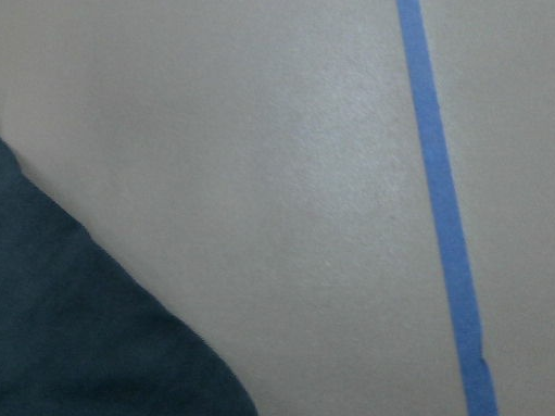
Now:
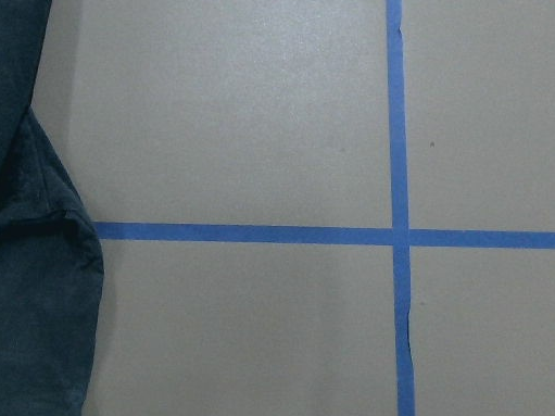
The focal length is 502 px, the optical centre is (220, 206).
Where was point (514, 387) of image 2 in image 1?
out of view
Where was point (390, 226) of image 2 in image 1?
out of view
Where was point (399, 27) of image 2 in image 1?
[478, 351]
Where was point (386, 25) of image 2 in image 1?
[453, 348]
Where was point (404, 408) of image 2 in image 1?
out of view
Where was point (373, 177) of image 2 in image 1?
out of view
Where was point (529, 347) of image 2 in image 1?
out of view
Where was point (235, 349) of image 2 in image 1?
out of view
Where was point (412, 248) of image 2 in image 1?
out of view
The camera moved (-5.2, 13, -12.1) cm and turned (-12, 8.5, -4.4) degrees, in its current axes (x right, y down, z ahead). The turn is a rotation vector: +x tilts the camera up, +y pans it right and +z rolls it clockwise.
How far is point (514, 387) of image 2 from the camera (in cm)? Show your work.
Match in image 1: out of view, so can't triangulate
Depth ≈ 28.1 cm
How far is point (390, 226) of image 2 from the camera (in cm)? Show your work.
Match in image 1: out of view, so can't triangulate
Depth ≈ 29.4 cm
